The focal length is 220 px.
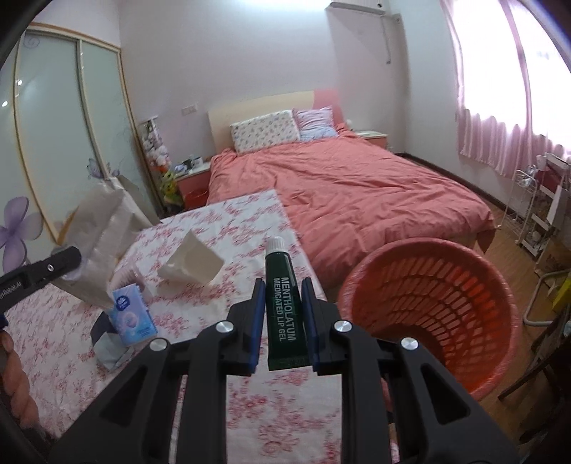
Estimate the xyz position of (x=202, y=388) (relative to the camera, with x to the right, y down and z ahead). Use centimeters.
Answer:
(-2.3, 4.4, 4.8)

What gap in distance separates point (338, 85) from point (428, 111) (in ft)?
4.00

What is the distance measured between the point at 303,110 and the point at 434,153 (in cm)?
177.1

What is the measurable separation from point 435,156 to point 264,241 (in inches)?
114.11

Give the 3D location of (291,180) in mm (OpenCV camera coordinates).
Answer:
(43, -330, 1338)

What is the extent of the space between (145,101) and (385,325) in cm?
282.3

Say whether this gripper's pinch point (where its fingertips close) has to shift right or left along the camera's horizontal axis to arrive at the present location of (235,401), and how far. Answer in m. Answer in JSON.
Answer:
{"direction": "left", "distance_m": 0.050}

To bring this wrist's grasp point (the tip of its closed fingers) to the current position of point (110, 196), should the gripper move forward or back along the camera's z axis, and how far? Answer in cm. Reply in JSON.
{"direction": "forward", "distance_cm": 3.1}

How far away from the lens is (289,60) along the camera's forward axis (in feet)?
6.29

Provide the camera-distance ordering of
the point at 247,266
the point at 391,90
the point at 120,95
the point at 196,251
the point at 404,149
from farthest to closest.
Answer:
the point at 404,149, the point at 391,90, the point at 120,95, the point at 247,266, the point at 196,251

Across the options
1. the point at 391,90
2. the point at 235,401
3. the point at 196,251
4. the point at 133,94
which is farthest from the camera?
the point at 391,90

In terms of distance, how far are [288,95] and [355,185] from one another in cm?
162.8

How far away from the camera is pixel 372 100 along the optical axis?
7.591ft

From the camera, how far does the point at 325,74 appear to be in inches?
81.09

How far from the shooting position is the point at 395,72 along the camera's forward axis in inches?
83.40

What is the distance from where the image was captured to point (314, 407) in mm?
154

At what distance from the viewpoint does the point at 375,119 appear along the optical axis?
246.1 cm

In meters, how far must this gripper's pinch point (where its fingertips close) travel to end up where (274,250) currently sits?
0.03

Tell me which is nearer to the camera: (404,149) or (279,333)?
(279,333)

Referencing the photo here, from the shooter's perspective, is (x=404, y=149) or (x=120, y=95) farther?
(x=404, y=149)

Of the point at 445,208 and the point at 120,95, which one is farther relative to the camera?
the point at 120,95

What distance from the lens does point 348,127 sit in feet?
7.67

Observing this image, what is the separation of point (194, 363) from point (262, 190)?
1224 mm

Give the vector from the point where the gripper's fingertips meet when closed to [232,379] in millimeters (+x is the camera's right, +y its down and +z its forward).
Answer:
(-55, 116, 58)

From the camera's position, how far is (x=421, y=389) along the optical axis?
0.142 feet

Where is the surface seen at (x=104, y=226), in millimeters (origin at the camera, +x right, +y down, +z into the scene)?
(-167, -6, 153)

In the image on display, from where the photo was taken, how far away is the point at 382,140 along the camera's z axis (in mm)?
2235
